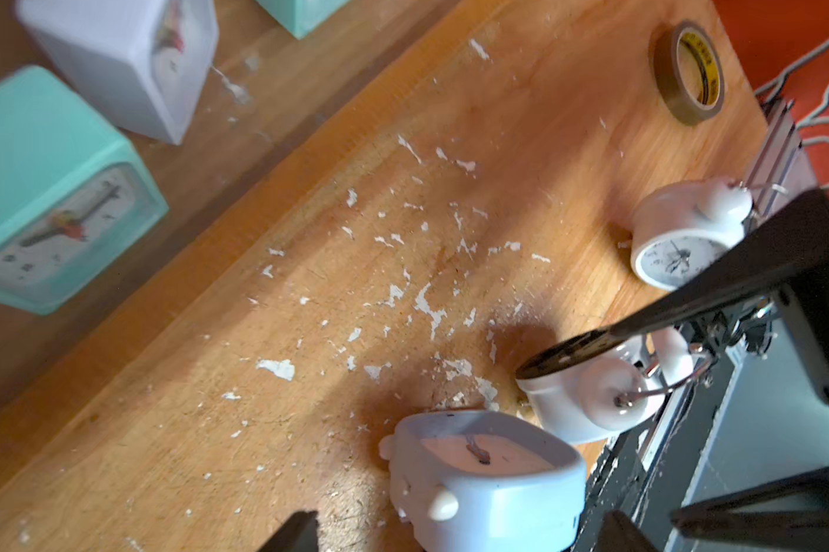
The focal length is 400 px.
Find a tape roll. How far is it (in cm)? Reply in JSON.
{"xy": [688, 40], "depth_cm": 42.8}
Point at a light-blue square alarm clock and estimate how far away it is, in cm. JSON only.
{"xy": [21, 194], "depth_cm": 11.1}
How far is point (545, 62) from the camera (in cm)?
33.1
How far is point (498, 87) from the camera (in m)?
0.303
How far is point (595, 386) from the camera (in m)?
0.205
